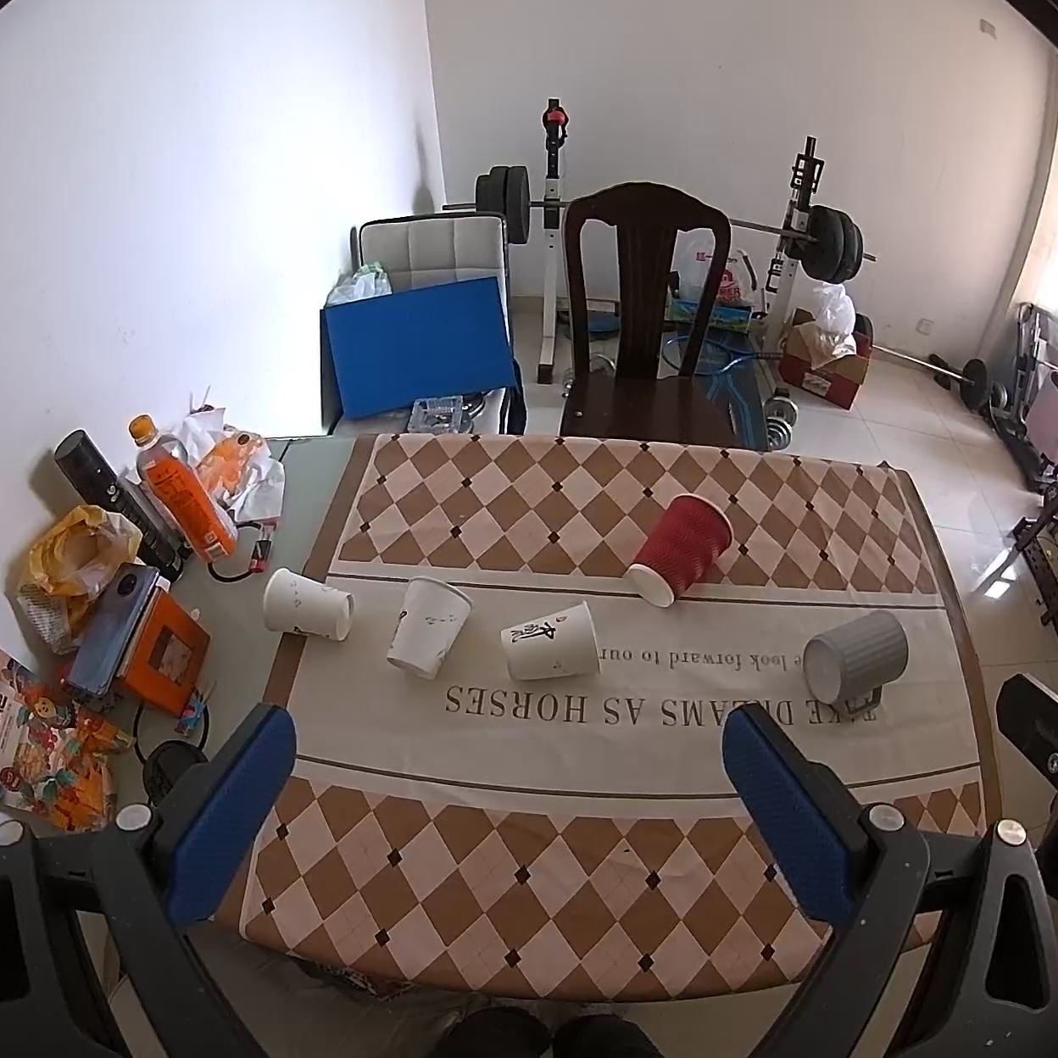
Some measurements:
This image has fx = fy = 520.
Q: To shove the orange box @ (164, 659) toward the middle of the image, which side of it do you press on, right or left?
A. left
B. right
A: A
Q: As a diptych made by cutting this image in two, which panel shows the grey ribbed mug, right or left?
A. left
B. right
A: B
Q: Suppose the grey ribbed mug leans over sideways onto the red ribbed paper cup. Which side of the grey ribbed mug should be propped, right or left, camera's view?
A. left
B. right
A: A
